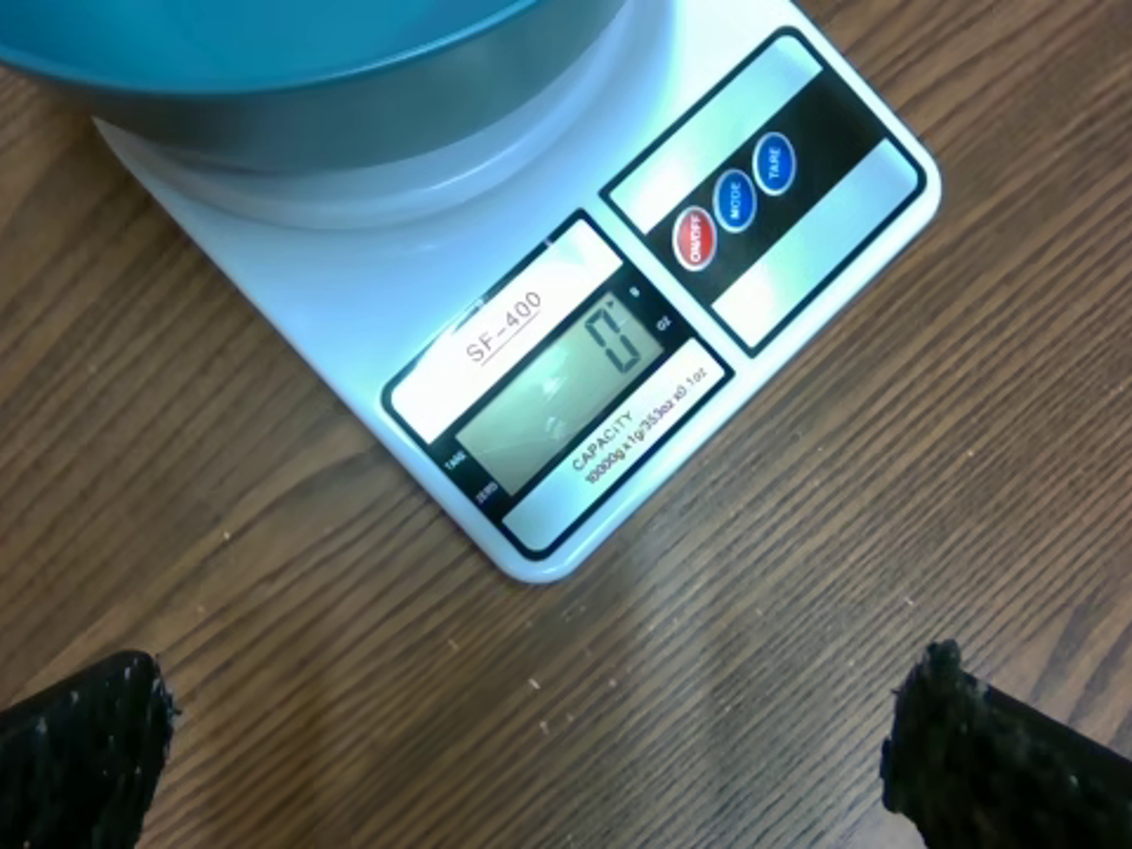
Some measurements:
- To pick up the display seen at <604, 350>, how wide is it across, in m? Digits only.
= 0.020
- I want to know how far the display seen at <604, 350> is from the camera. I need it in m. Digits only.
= 0.184
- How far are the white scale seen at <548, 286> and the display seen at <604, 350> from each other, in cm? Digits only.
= 2.0
